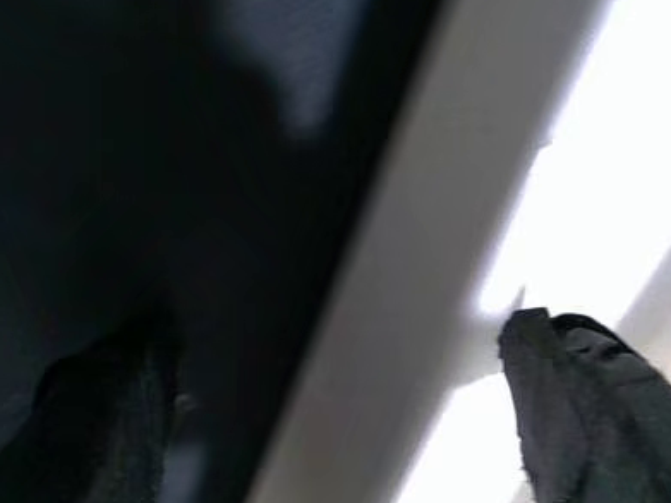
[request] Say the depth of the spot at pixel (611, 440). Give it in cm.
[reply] 7.3 cm
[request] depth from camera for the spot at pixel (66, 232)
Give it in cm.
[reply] 8.6 cm
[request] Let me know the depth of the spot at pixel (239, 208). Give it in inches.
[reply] 3.7 in
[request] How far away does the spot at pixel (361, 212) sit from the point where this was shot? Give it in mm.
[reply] 102 mm
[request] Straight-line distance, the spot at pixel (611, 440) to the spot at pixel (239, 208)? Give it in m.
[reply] 0.054 m
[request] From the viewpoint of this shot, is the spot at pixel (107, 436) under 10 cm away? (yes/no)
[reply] yes
